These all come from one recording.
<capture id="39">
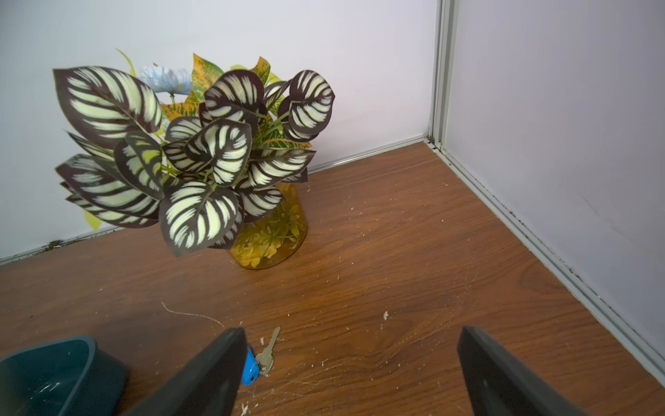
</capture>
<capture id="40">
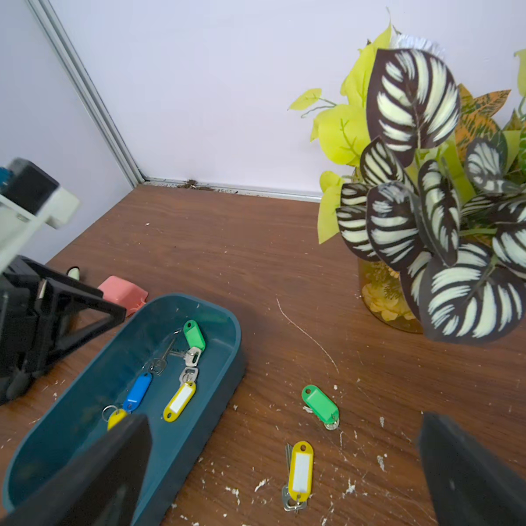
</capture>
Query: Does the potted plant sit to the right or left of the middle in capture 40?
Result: right
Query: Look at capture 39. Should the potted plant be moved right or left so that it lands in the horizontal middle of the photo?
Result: right
